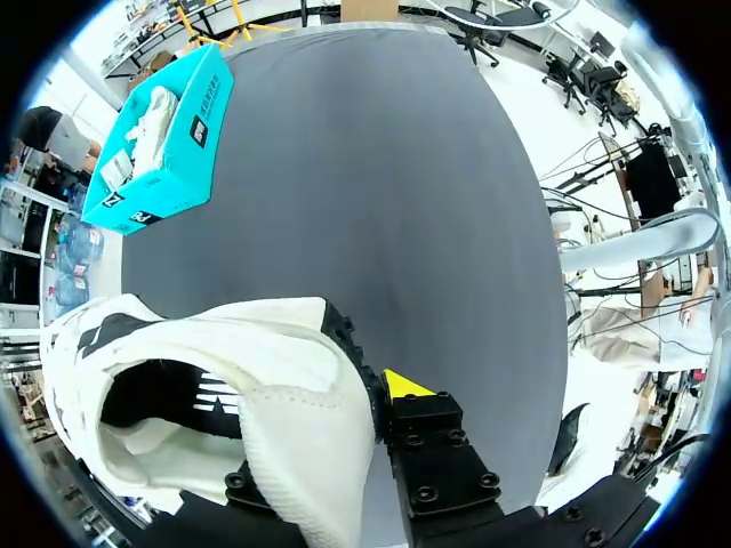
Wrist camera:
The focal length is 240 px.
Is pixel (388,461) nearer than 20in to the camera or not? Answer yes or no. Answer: yes
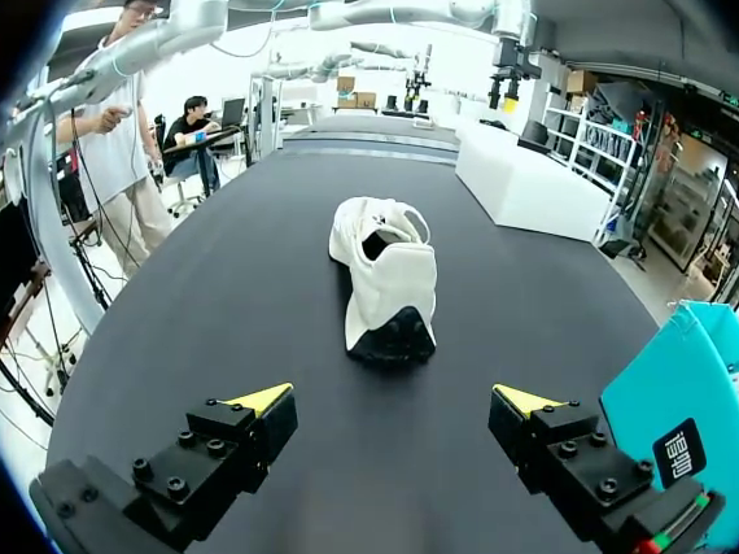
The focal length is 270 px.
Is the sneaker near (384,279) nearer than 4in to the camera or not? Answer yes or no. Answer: no
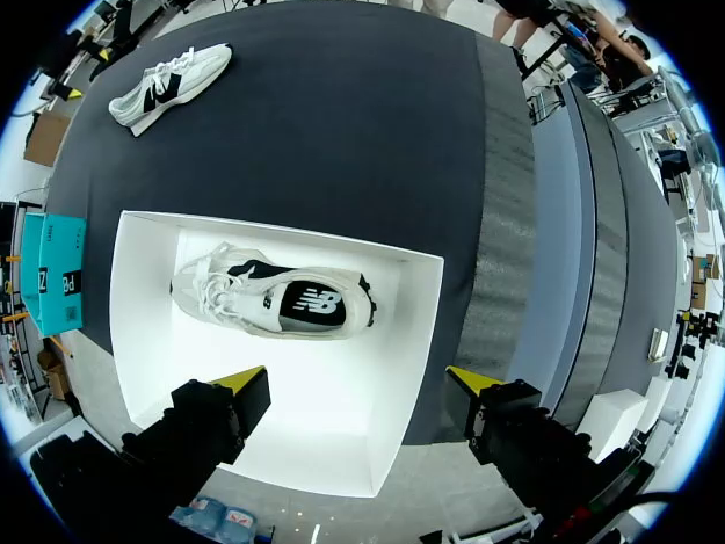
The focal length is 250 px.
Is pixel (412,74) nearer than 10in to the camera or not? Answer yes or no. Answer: no
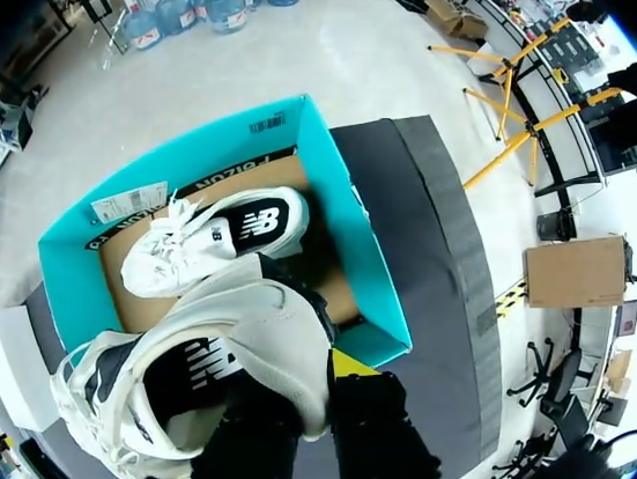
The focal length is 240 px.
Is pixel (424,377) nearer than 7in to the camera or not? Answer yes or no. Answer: no
